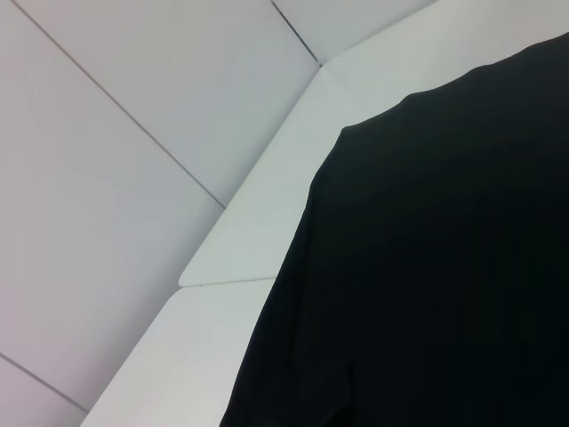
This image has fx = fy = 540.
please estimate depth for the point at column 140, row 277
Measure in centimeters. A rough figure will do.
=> Approx. 87 cm.
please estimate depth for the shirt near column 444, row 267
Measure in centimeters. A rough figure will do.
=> Approx. 46 cm.
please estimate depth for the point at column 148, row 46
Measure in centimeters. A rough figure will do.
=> Approx. 91 cm.
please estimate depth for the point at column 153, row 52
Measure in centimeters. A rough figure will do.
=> Approx. 92 cm.
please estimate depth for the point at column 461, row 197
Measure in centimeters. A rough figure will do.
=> Approx. 51 cm.
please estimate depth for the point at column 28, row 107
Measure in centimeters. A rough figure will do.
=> Approx. 79 cm.
